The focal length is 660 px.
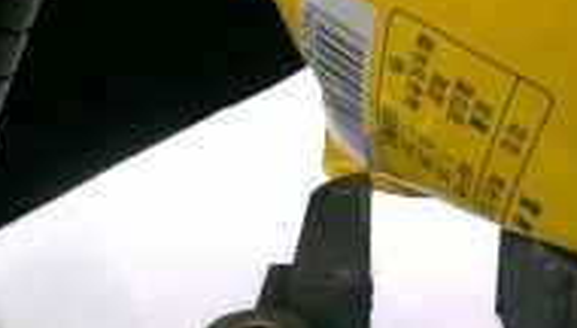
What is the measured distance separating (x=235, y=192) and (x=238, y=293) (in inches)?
3.13

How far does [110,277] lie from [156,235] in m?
0.034

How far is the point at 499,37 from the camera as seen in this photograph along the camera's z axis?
8.4 centimetres

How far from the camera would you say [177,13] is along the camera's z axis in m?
1.079

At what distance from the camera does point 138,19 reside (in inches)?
41.32

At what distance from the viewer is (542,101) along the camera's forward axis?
83 mm

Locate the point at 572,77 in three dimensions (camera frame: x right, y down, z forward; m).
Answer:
(0.036, -0.011, 0.080)

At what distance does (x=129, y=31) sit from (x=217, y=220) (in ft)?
2.425

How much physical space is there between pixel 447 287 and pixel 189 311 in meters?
0.127

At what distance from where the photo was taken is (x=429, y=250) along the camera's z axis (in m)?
0.305

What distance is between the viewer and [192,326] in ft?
1.046

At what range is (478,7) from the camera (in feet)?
0.276

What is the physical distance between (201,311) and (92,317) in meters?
0.062

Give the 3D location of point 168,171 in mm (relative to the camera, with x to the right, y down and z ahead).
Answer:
(-73, 5, 431)

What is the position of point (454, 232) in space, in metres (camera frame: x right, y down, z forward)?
(0.080, 0.033, 0.309)

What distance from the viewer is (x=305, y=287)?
3.07 inches

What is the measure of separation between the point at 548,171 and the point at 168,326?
26.6 centimetres

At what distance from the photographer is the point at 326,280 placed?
0.078 meters
